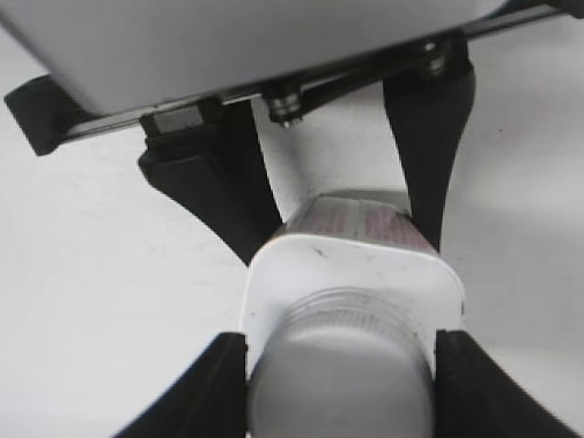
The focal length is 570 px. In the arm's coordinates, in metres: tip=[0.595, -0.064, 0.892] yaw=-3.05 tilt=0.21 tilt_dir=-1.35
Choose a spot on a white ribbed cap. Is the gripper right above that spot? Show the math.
White ribbed cap: pixel (337, 395)
Going straight down, the gripper lands at: (342, 375)
Error right in the image ~ -0.001 m
Error up in the image ~ -0.001 m
Image right, in the arm's axes = (cos(yaw), sin(yaw)) = (cos(-3.05), sin(-3.05)) = (-0.996, -0.091)
Image up, in the arm's axes = (-sin(yaw), cos(yaw)) = (0.091, -0.996)
Move = error right * image right + error up * image up = -0.001 * (-0.996, -0.091) + (-0.001) * (0.091, -0.996) = (0.001, 0.001) m
Goal = tip + move = (0.595, -0.064) + (0.001, 0.001) = (0.596, -0.063) m
Distance to move = sqrt(0.001**2 + 0.001**2) = 0.001 m
Lined up (within 0.02 m)? 0.001 < 0.02, so yes
